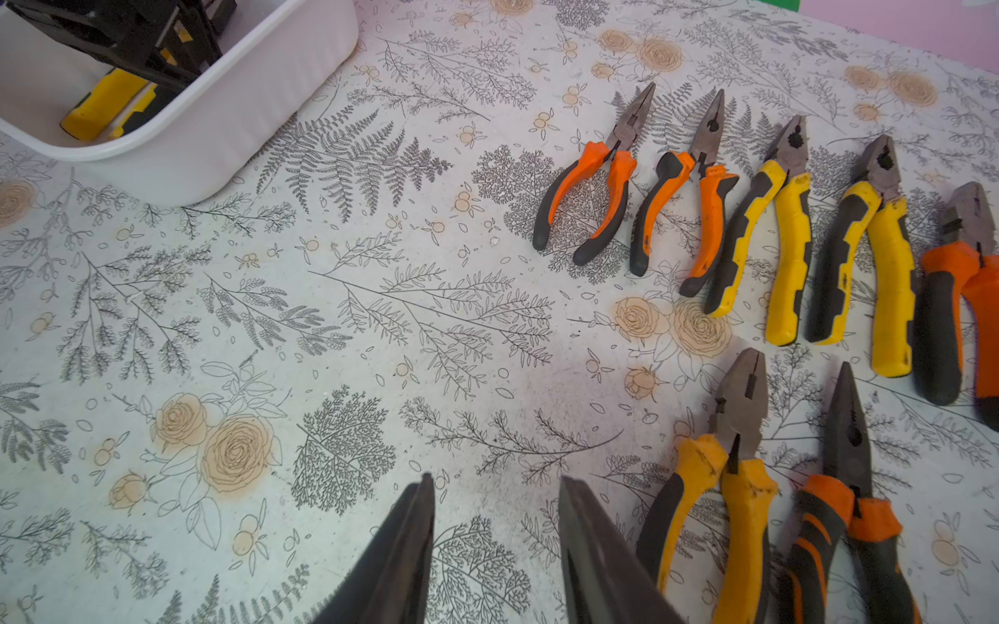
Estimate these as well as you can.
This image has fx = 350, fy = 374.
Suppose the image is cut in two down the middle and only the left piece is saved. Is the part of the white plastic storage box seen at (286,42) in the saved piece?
yes
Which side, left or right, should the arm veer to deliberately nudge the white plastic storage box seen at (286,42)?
left
